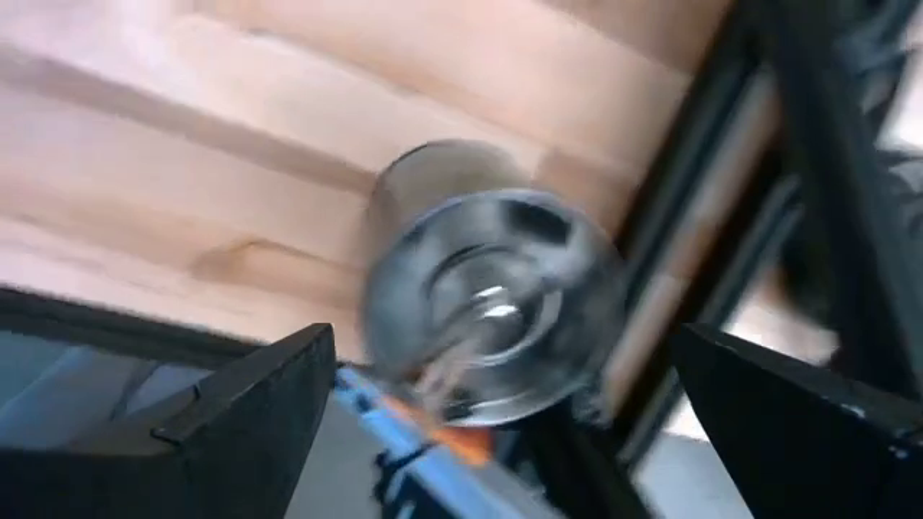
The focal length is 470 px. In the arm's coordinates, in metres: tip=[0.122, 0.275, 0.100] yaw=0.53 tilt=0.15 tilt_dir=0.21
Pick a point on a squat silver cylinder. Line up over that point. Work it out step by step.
Squat silver cylinder: pixel (495, 258)
Spot straight below the gripper: (493, 285)
Error right in the image ≈ 0.001 m
Error up in the image ≈ 0.008 m
Image right, in the arm's axes = (cos(yaw), sin(yaw)) = (cos(0.53), sin(0.53)) = (0.863, 0.506)
Image up, in the arm's axes = (-sin(yaw), cos(yaw)) = (-0.506, 0.863)
Move = error right × image right + error up × image up = 0.001 × (0.863, 0.506) + 0.008 × (-0.506, 0.863) = (-0.003, 0.007) m
Goal = tip + move = (0.122, 0.275) + (-0.003, 0.007) = (0.119, 0.282) m
Length of the move = √((-0.003)² + 0.007²) = 0.008 m
Lined up before moving (within 0.02 m)? 0.008 < 0.02, so yes
